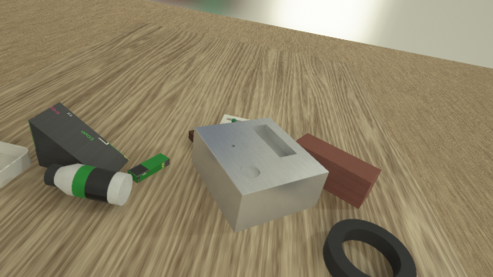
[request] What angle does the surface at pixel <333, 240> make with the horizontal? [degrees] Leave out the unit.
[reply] 0
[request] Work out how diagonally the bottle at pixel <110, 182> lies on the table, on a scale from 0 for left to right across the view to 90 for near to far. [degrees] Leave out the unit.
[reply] 7
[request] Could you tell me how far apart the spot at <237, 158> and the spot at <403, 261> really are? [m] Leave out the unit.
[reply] 0.255
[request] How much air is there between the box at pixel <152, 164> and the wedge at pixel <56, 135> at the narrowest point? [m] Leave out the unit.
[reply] 0.018
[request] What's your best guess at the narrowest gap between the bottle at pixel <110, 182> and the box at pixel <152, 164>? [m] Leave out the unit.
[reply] 0.017
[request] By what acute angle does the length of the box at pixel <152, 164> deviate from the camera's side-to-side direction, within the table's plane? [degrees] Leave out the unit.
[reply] 56
